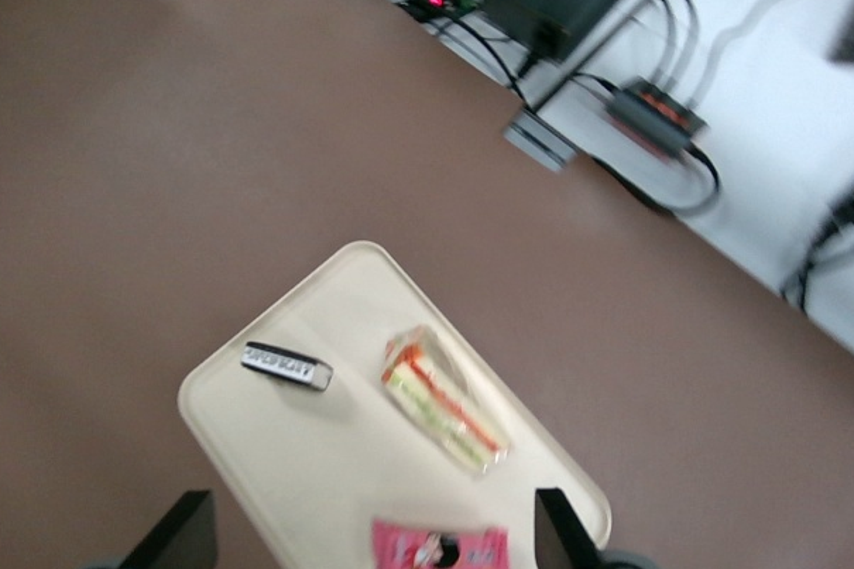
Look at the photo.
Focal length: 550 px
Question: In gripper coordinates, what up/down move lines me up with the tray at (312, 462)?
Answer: down 14.7 cm

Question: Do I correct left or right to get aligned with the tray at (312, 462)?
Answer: left

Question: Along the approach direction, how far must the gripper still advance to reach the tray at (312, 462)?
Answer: about 36.3 cm

